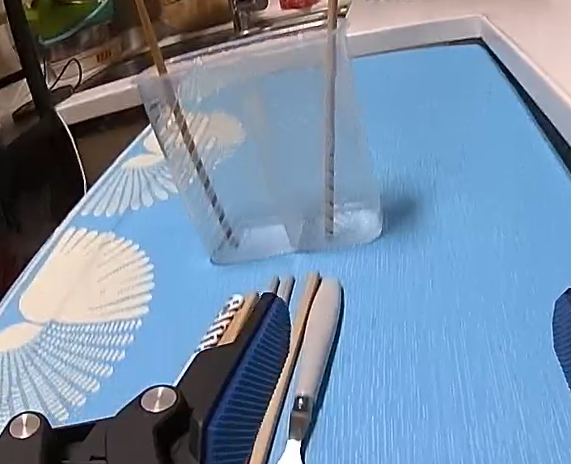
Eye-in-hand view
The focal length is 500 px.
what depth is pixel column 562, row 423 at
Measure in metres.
0.190 m.
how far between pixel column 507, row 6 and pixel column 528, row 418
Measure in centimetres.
71.1 cm.
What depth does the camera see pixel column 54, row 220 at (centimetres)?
101.5 cm.
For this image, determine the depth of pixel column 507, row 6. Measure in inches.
27.1 in.
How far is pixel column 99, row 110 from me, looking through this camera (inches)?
34.9 in.
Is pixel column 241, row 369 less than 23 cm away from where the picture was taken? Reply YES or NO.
YES.
